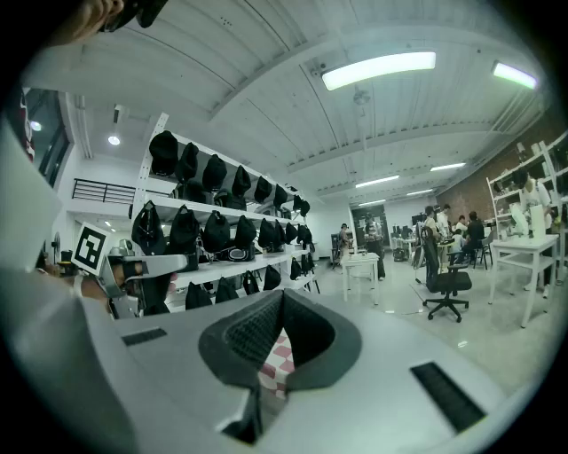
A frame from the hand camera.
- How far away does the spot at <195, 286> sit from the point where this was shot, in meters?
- 0.595 meters
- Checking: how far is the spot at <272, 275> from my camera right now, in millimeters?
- 1088 millimeters
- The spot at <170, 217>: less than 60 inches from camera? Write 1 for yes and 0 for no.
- 1
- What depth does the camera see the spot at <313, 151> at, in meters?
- 2.458 meters
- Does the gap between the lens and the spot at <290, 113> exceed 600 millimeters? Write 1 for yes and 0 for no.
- 1
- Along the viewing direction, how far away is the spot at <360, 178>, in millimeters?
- 3719 millimeters
